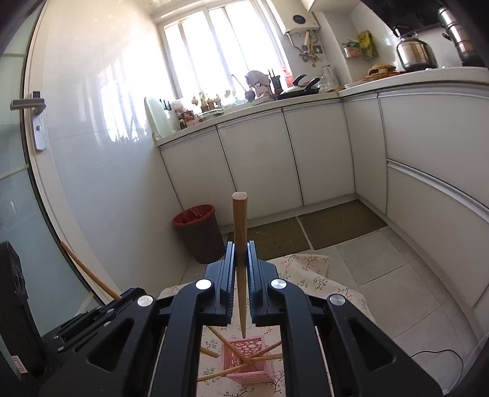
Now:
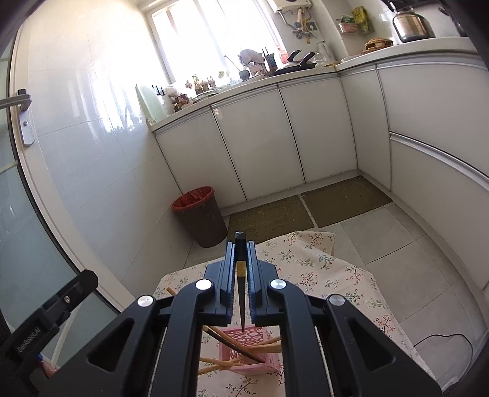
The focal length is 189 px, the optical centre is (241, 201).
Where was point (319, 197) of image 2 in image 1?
[316, 219]
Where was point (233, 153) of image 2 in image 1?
[235, 174]
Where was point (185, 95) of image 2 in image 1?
[191, 111]
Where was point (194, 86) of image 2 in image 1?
[201, 104]
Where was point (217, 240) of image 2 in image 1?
[214, 257]
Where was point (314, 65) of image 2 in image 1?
[318, 89]
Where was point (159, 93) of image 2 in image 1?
[166, 108]
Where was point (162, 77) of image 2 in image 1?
[169, 90]
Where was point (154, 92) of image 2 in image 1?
[162, 106]
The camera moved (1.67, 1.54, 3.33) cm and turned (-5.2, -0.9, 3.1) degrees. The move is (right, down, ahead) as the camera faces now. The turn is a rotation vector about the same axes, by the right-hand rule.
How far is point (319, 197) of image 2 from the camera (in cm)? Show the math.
Match in image 1: (316, 219)
Lens distortion: small
Corrected for the turn = (316, 219) rotated by (5.2, 0.9, -3.1) degrees = (320, 198)
Disparity in x = 320 - 319 = 1 px, too small to triangulate
Estimated depth ≈ 113.0 cm
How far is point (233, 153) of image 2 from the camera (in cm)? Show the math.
Match in image 1: (235, 174)
Lens distortion: small
Corrected for the turn = (235, 174) rotated by (5.2, 0.9, -3.1) degrees = (236, 157)
Disparity in y = 157 - 153 = 4 px, too small to triangulate
Estimated depth ≈ 109.6 cm
